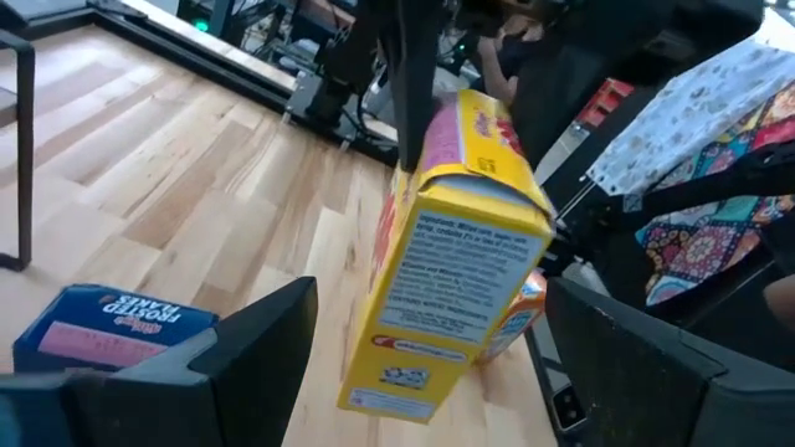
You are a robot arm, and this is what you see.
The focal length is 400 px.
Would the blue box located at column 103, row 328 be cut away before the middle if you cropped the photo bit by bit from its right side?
No.
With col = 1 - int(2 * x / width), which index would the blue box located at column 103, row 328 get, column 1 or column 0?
Column 1.
